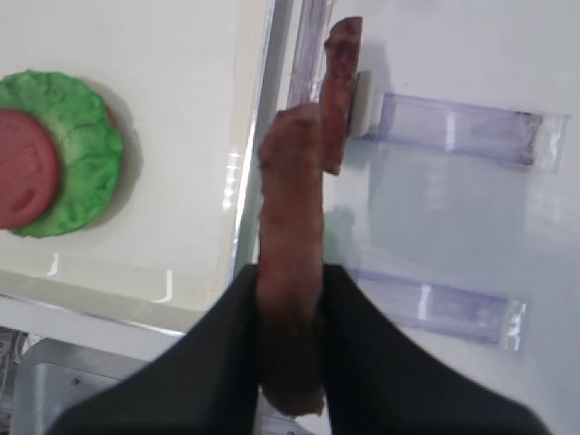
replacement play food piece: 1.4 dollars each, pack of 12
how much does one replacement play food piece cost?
one replacement piece costs 1.4 dollars.

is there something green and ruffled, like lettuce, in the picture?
yes, on the left

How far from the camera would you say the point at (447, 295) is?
about 304 millimetres

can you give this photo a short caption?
gripper with play food pieces

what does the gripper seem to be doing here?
it seems to be picking up or moving a reddish-brown strip that looks like pretend food.

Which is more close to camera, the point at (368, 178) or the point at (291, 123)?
the point at (291, 123)

